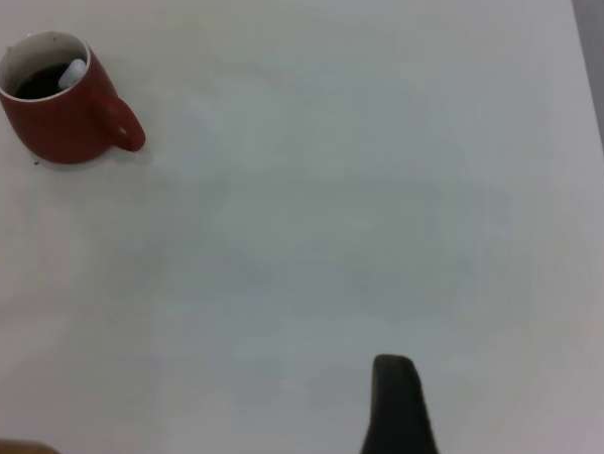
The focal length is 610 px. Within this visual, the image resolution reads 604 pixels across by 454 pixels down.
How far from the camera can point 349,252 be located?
1.746ft

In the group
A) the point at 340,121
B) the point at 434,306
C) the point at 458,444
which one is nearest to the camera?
the point at 458,444

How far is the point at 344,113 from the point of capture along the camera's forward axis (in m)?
0.606

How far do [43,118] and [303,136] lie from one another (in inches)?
9.08

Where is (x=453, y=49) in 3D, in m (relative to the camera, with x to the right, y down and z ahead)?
(0.158, -0.185, 0.649)

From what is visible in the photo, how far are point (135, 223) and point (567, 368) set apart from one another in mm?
376

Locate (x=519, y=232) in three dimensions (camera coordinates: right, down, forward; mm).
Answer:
(191, 5, 545)

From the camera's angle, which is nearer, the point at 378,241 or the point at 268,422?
the point at 268,422

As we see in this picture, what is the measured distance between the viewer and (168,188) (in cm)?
56.2

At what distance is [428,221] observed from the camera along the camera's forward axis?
0.548m

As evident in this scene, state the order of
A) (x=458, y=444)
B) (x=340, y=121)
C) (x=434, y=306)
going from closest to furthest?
(x=458, y=444), (x=434, y=306), (x=340, y=121)

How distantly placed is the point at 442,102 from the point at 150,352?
366 mm

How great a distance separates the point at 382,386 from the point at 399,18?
2.037 ft

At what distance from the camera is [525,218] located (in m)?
0.552

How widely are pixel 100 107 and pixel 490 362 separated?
0.383 metres

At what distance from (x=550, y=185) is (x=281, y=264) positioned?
25.7 cm

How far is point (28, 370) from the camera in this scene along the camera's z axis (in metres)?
0.478

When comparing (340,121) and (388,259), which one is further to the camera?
(340,121)

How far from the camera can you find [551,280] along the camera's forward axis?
0.522 m

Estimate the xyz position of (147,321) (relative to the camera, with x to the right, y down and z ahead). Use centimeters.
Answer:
(-12.6, 7.7, 49.9)

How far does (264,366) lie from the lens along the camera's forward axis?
19.00 inches

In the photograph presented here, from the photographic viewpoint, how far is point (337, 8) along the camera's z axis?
0.678 metres

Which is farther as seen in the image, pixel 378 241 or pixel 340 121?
pixel 340 121
